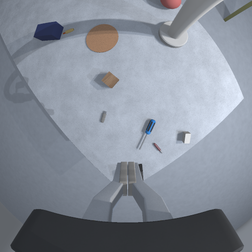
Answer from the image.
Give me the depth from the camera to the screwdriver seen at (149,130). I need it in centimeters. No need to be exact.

About 37cm.

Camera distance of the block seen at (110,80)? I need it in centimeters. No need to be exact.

32cm, roughly.

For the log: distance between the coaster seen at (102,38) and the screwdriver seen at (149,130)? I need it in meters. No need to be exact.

My estimate is 0.31m.

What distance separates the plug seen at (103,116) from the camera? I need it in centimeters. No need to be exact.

The depth is 37cm.

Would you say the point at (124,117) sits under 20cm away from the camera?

no

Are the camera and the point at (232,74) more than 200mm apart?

yes

